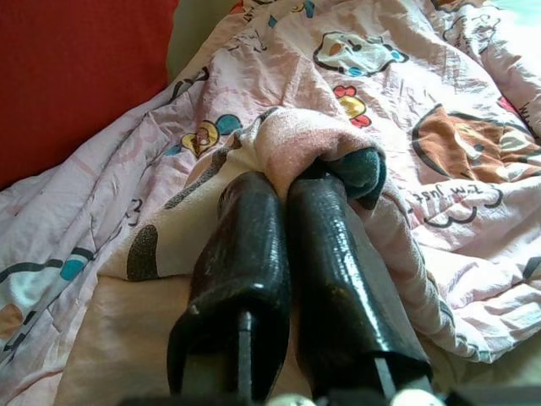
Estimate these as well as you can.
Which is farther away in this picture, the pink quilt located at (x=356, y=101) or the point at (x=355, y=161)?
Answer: the pink quilt located at (x=356, y=101)
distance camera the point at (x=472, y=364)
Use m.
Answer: 0.345 meters
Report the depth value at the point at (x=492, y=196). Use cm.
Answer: 40.5 centimeters
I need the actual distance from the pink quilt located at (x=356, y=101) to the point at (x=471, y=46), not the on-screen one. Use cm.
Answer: 29.1 centimeters
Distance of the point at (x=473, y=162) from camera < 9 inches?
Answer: no
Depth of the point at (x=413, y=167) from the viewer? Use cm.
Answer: 50.1 centimeters
